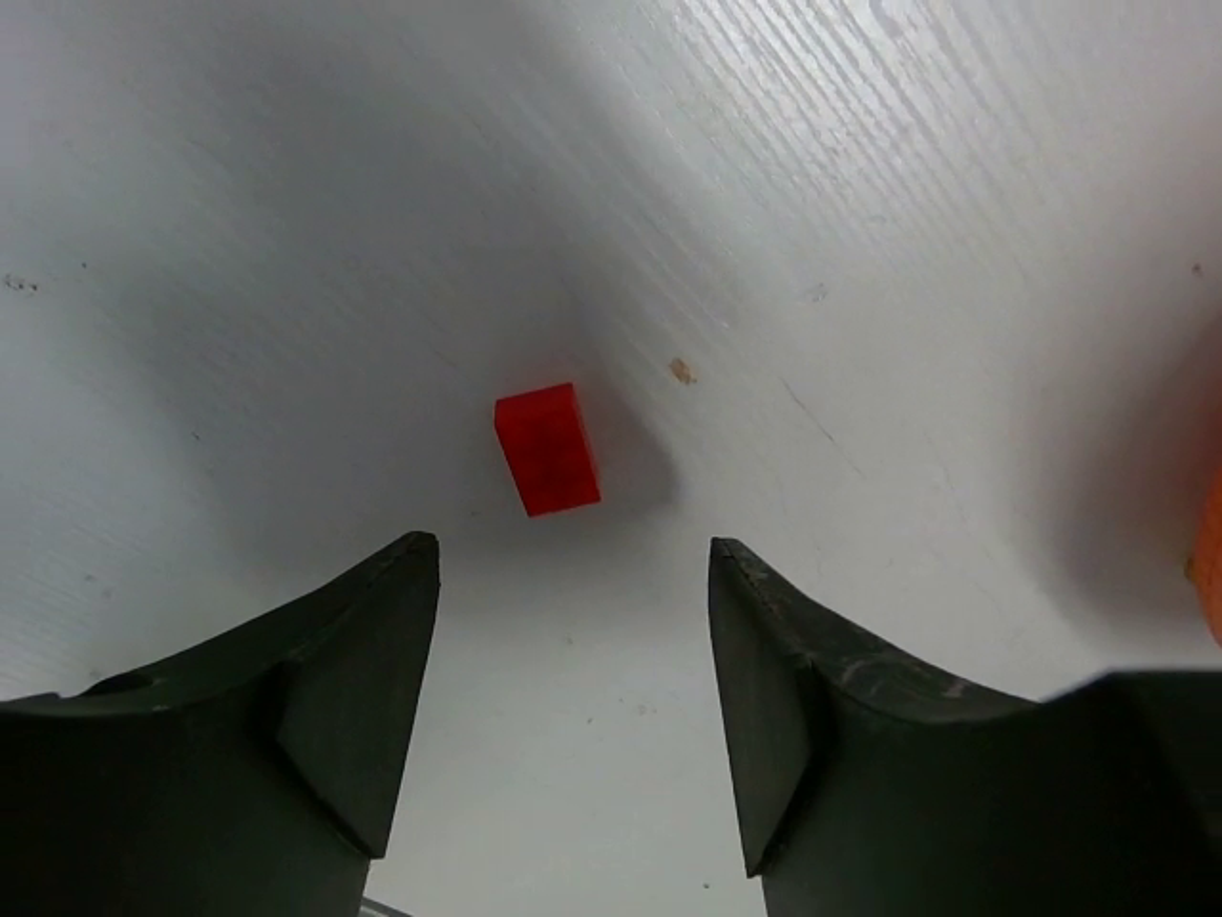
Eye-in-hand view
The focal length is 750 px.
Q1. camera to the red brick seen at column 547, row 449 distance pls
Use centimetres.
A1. 14.9 centimetres.

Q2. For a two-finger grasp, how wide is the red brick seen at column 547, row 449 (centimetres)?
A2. Approximately 1.7 centimetres.

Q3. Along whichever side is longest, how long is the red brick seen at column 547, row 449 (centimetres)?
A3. I make the red brick seen at column 547, row 449 about 2.6 centimetres.

